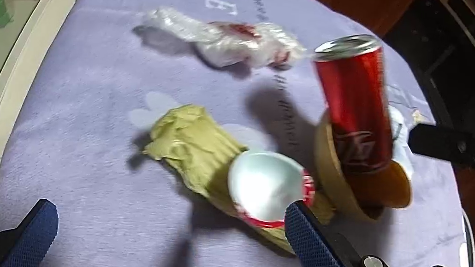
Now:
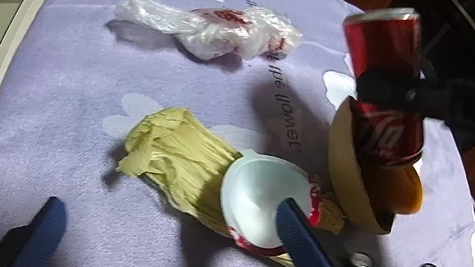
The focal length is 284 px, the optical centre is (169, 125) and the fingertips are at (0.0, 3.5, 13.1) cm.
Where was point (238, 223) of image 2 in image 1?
[242, 206]
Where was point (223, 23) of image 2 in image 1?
[236, 35]
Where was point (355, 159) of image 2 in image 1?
[338, 166]
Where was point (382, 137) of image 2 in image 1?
[357, 151]
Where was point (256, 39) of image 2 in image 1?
[265, 51]
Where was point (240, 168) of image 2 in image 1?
[246, 159]
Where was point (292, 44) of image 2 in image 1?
[297, 58]
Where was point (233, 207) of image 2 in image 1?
[238, 192]
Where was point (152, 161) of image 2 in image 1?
[174, 147]
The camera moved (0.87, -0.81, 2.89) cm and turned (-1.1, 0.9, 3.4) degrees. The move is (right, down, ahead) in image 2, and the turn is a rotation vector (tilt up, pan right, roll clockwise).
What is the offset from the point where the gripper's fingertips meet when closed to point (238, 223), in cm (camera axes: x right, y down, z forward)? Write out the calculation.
Same point in image 1: (242, 206)
Lens distortion: too large to triangulate
Estimated depth: about 12.0 cm
Right of the camera: about 3.1 cm
Down from the camera: about 4.4 cm
Offset = (right, down, depth) - fingertips = (3.1, 4.4, 12.0) - (0.0, 3.5, 13.1) = (3.1, 0.9, -1.1) cm
Between the fingers? maybe
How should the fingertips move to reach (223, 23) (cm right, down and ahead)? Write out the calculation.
Same point in image 1: (236, 35)
Lens distortion: small
Without the rotation = (236, 35) rotated by (1.1, -0.9, -3.4) degrees = (226, 26)
Shift in x = 226 - 223 = 3 px, too small to triangulate
Estimated depth: about 19.6 cm
Right of the camera: about 3.9 cm
Down from the camera: about -7.5 cm
Offset = (right, down, depth) - fingertips = (3.9, -7.5, 19.6) - (0.0, 3.5, 13.1) = (3.9, -11.0, 6.5) cm
Between the fingers? no
